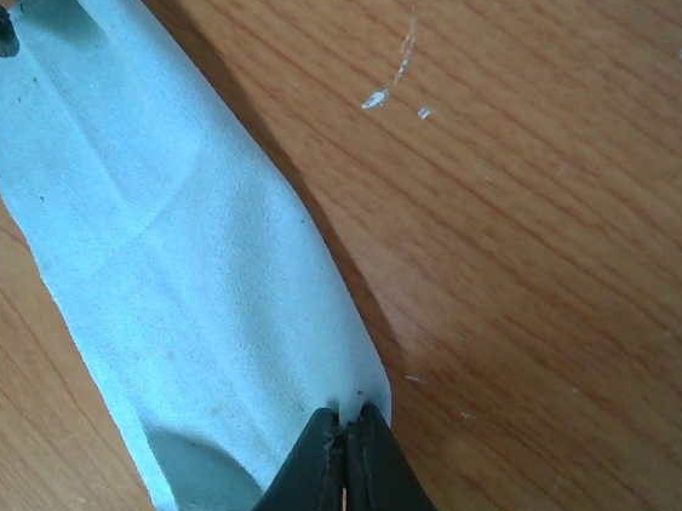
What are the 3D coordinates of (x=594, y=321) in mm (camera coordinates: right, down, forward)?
(45, 12, 83)

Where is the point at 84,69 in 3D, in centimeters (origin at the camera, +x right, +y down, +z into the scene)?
(-6.0, -4.4, 11.1)

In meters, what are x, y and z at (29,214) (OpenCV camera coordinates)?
(-0.079, -0.010, 0.119)

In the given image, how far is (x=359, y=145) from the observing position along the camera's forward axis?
0.09 m

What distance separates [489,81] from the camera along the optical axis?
0.09 meters

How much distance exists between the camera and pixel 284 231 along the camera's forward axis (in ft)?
0.32

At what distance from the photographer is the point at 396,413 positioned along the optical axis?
9.5cm

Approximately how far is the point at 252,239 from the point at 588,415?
7.2cm

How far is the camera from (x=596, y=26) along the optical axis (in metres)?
0.08

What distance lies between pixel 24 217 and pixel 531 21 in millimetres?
124

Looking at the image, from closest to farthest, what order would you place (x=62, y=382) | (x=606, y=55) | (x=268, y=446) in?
1. (x=606, y=55)
2. (x=268, y=446)
3. (x=62, y=382)

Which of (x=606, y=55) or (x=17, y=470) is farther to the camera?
(x=17, y=470)

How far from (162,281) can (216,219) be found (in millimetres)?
21

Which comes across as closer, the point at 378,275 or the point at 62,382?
the point at 378,275

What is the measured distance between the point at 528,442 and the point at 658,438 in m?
0.02

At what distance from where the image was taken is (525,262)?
0.09 meters

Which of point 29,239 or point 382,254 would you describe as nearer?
point 382,254

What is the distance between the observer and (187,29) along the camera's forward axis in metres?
0.10

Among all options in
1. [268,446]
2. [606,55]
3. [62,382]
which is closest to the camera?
[606,55]

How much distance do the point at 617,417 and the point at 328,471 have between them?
53mm

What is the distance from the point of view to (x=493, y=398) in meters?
0.09

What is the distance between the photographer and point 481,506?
0.09 meters
